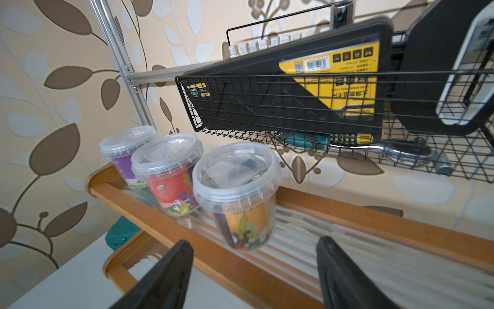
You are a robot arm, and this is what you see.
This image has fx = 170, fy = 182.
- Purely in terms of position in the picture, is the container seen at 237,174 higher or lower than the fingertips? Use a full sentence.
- In the picture, the container seen at 237,174 appears higher than the fingertips.
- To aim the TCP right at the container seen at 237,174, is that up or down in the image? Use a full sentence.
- From the wrist cam's viewpoint, getting the tool on the container seen at 237,174 means going up.
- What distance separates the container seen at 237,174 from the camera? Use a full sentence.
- The container seen at 237,174 is at a depth of 13.2 cm.
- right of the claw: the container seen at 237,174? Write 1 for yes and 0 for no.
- 0
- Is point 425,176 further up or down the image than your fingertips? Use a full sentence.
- In the image, point 425,176 appears further up.
